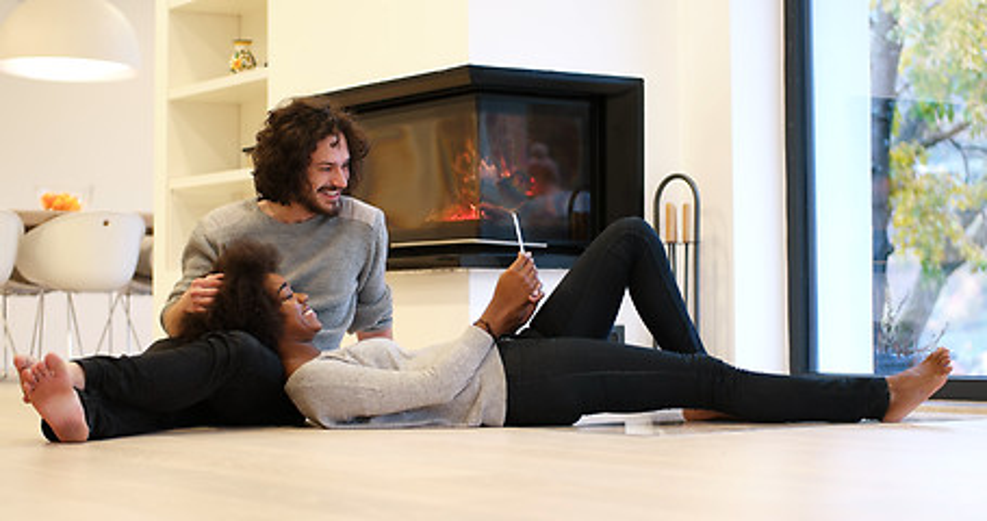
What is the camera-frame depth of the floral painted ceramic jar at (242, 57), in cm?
646.9
